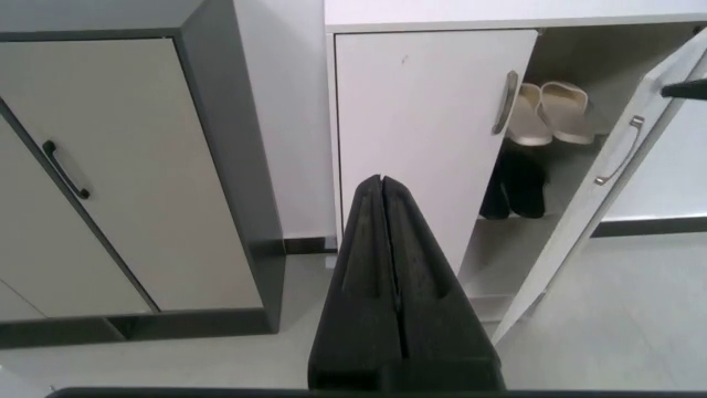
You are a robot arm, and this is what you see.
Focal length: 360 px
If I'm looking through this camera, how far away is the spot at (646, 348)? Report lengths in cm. 101.0 centimeters
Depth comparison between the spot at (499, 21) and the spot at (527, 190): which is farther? the spot at (527, 190)
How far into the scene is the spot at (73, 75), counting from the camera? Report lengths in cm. 48.3 centimeters
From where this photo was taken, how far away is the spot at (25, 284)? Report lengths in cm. 79.0 centimeters
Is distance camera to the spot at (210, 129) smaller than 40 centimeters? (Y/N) N
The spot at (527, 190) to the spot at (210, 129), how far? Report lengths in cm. 70.9 centimeters
